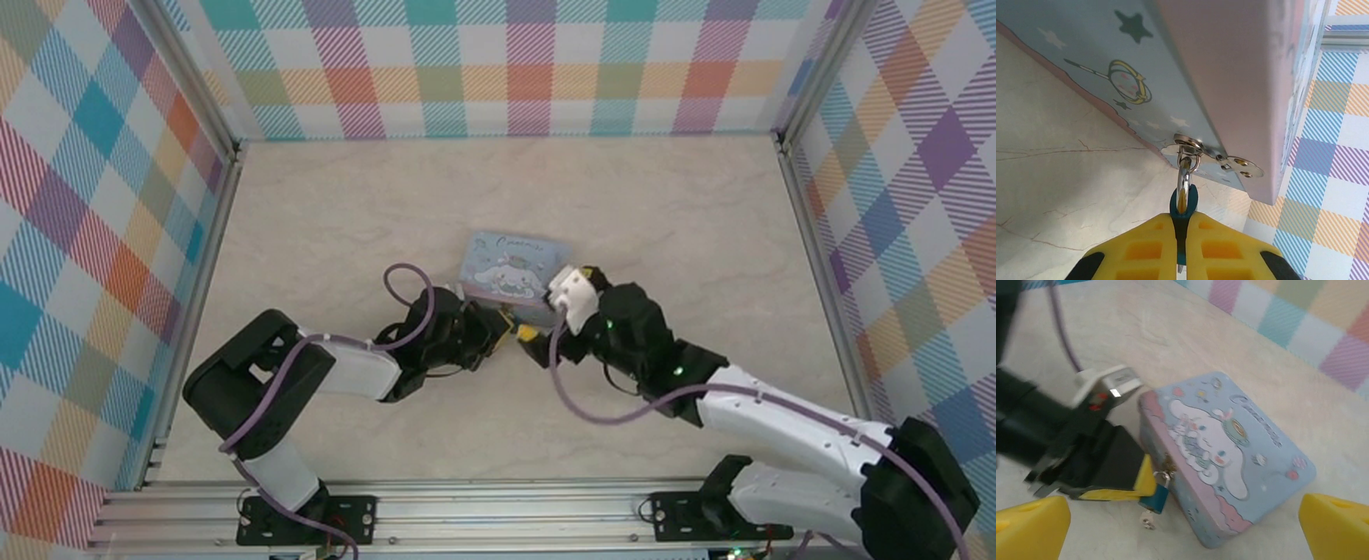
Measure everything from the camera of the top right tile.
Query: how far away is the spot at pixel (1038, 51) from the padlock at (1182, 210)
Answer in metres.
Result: 0.069 metres
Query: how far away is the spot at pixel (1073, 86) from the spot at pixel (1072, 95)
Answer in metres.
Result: 0.006 metres
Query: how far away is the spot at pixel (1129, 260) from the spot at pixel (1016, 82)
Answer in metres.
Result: 0.062 metres
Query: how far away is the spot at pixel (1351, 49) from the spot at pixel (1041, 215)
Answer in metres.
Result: 0.813 metres
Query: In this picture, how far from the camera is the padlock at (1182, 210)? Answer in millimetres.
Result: 87 millimetres
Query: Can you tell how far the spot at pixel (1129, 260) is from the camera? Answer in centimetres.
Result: 6.0 centimetres
